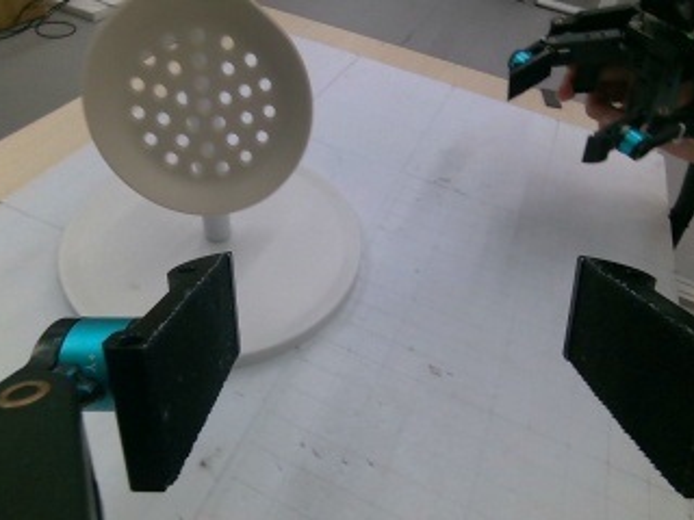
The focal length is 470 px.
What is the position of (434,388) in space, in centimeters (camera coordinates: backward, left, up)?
(-29.5, -5.5, -8.1)

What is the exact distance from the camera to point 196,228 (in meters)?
0.342

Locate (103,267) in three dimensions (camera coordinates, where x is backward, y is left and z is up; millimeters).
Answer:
(-308, 159, -5)

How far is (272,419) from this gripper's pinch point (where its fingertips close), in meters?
0.184

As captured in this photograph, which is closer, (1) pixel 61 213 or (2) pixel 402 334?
(2) pixel 402 334

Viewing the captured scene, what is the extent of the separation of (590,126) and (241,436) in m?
0.538

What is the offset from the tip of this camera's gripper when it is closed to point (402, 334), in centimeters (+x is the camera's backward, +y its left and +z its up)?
(-21.0, -2.6, -4.5)

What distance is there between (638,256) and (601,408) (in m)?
0.172

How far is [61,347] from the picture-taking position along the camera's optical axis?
0.247 ft

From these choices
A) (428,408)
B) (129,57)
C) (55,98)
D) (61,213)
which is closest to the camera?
(129,57)

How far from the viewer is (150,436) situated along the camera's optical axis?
0.070 metres

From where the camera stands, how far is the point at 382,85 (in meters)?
0.548

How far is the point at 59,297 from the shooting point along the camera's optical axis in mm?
302

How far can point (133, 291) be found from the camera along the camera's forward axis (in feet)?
0.982

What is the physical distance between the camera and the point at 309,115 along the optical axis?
0.240 metres

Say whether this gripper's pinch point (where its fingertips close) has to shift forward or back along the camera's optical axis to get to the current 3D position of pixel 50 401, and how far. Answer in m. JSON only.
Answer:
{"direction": "back", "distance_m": 0.053}

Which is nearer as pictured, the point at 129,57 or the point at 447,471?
the point at 129,57

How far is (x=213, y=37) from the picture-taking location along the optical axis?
0.741ft

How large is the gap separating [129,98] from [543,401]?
0.965ft

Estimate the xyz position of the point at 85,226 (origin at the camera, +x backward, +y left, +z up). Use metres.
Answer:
(-0.329, 0.183, 0.024)

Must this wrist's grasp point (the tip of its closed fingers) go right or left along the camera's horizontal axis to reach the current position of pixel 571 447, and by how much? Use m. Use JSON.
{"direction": "right", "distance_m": 0.122}

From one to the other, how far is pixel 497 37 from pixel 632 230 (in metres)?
2.456

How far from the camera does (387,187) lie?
0.425 meters

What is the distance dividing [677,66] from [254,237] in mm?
302

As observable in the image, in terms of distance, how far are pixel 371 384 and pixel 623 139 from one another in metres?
0.217

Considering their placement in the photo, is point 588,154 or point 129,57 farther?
point 588,154

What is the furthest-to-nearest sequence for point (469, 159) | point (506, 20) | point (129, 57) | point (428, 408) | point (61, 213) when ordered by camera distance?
point (506, 20) → point (469, 159) → point (61, 213) → point (428, 408) → point (129, 57)
